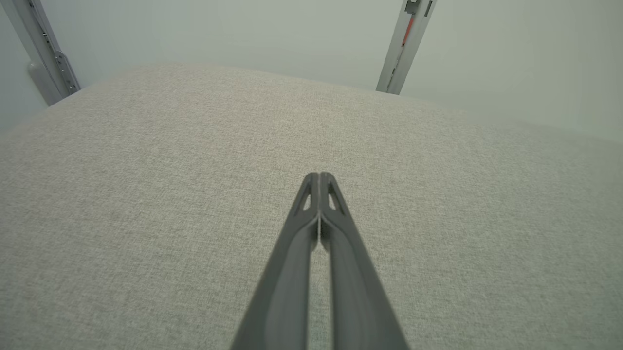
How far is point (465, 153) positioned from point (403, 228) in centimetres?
15.8

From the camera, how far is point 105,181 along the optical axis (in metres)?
0.19

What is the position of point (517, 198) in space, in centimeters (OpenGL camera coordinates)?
(21.0, -3.5, -23.6)

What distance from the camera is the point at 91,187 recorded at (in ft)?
0.60

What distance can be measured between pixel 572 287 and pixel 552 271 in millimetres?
17

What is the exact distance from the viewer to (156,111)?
10.64 inches

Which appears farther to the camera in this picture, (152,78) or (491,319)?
(152,78)

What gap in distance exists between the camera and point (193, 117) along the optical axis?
26.9 cm

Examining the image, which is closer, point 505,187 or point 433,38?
point 505,187

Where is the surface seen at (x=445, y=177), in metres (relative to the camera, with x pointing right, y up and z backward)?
(0.138, -0.013, -0.246)

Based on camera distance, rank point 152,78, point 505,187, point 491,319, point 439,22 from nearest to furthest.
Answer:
point 491,319, point 505,187, point 152,78, point 439,22

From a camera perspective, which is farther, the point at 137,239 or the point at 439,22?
the point at 439,22

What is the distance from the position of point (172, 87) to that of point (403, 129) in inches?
12.66

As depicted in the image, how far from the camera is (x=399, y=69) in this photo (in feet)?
2.19

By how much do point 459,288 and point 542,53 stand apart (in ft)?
2.58

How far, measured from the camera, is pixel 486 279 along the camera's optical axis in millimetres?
171

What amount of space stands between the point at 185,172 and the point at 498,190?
30.9 cm

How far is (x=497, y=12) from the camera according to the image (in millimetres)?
562

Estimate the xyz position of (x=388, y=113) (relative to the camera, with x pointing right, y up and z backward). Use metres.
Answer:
(0.109, 0.076, -0.343)

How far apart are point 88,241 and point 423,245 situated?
0.800 feet

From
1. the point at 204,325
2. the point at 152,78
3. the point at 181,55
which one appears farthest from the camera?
the point at 181,55

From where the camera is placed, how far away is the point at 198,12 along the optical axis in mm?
591

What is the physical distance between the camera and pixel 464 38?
0.60 m
